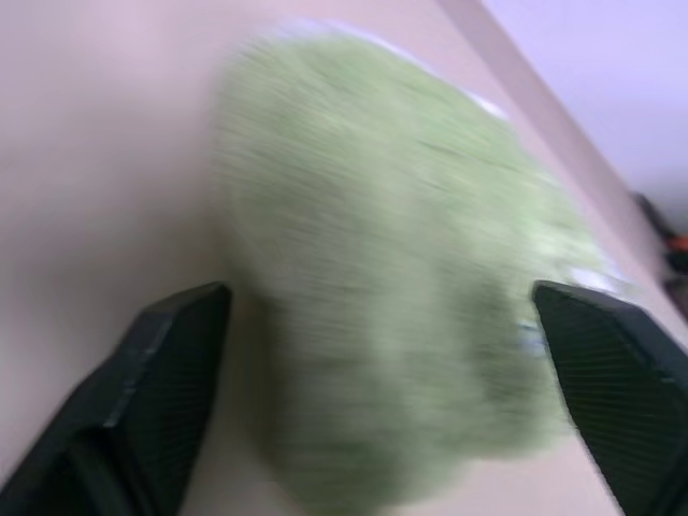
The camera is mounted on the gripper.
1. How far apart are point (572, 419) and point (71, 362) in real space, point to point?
98 mm
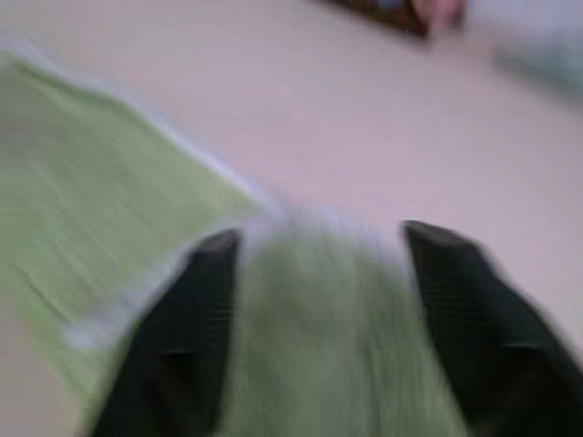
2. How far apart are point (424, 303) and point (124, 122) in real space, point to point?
205 mm
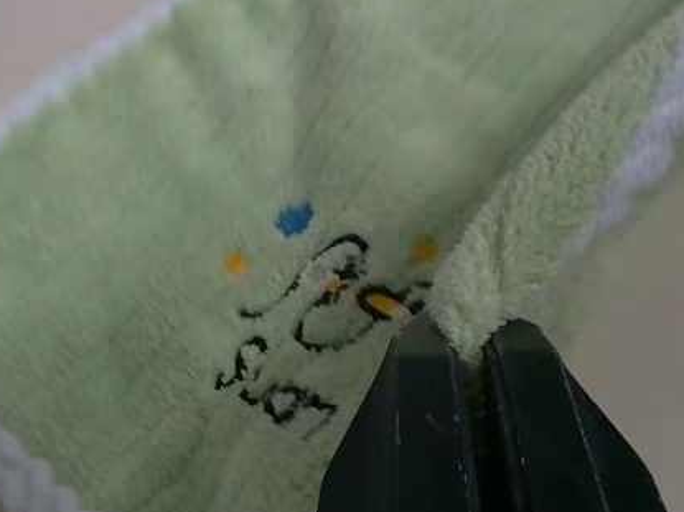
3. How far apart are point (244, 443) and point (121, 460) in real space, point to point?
24 mm
